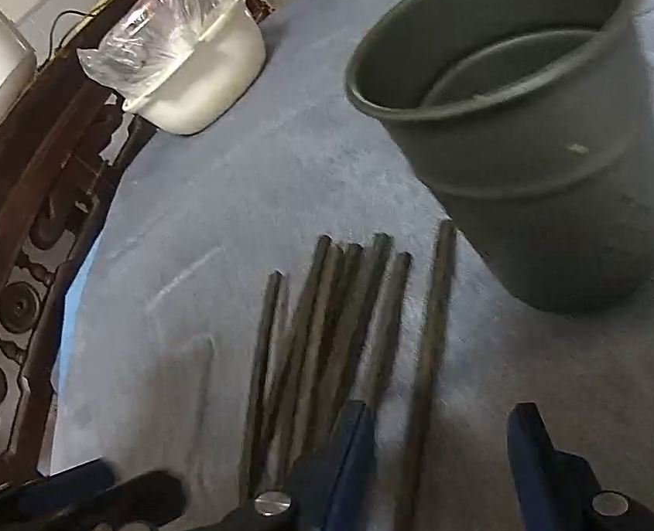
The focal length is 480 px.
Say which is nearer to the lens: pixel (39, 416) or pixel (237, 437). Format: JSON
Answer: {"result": "pixel (237, 437)"}
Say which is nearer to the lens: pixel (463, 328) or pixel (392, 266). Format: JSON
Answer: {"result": "pixel (463, 328)"}
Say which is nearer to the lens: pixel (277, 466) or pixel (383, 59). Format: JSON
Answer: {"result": "pixel (383, 59)"}
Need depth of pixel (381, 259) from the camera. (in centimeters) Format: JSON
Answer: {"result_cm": 22.2}
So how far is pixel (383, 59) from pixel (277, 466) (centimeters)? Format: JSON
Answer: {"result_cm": 16.6}
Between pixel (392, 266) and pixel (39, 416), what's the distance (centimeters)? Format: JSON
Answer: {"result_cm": 48.5}
